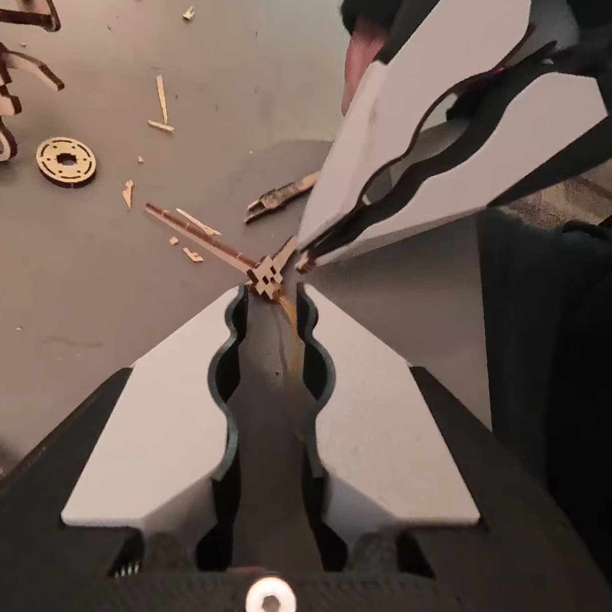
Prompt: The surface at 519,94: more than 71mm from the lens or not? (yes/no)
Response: yes

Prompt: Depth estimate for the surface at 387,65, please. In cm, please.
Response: Close to 12.4cm.

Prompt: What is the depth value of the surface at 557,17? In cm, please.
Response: Around 13.5cm.

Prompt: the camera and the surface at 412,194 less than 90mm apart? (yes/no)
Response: no

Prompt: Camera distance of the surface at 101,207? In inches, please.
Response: 6.1in.

